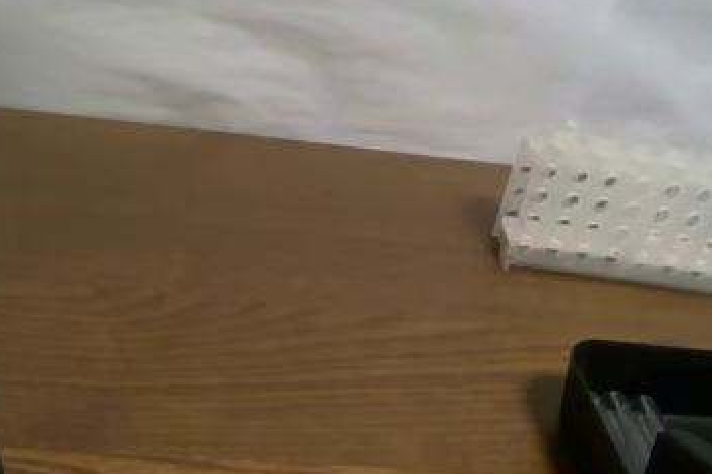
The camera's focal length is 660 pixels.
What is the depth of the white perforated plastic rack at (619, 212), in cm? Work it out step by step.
Physical size ~ 9.7 cm
Edges: (630, 278), (649, 147)
Size in the image = sqrt((649 - 630)**2 + (278 - 147)**2) = 132 px
Distance = focal length * physical size / size in the image = 660 * 9.7 / 132 = 48.5 cm
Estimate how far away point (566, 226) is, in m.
0.471
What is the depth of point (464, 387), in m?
0.368
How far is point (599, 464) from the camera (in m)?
0.301
